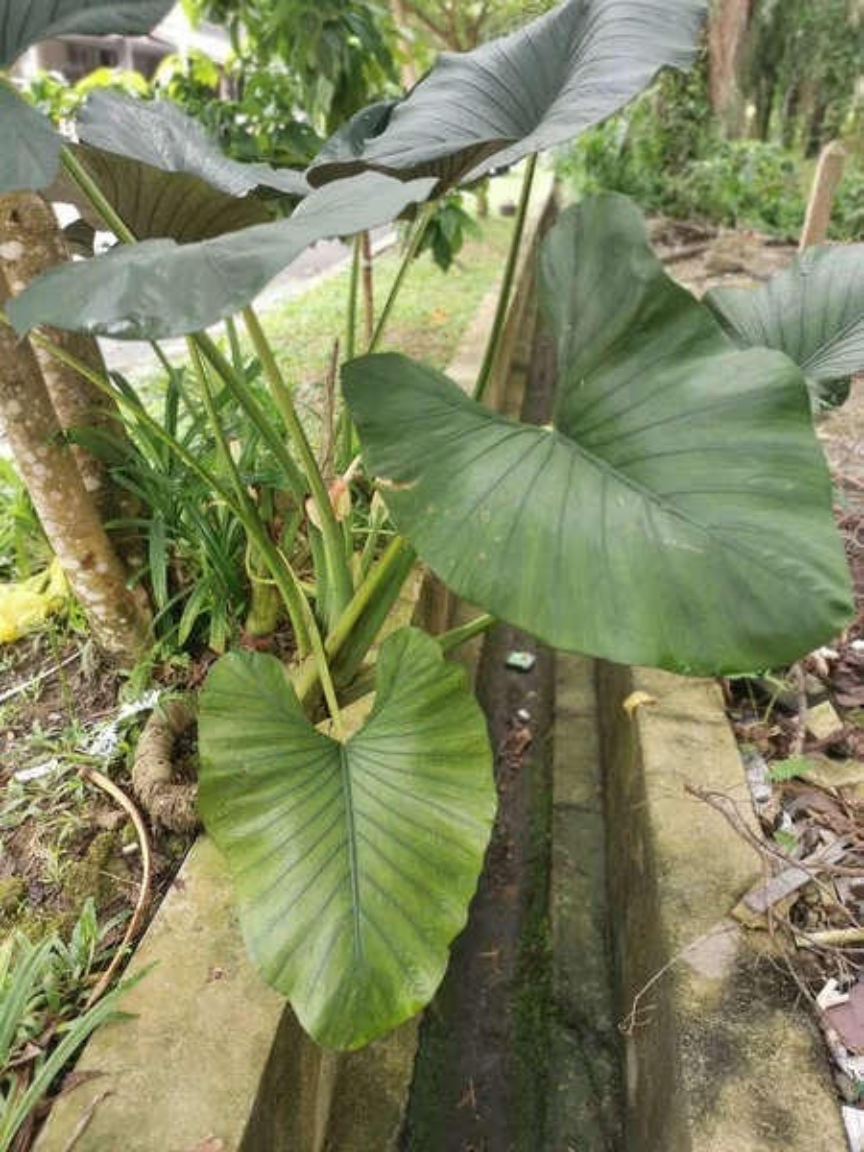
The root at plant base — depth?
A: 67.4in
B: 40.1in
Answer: B: 40.1in
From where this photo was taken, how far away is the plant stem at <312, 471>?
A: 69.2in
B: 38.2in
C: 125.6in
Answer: B: 38.2in
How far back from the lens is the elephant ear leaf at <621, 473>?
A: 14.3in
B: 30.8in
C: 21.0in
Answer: B: 30.8in
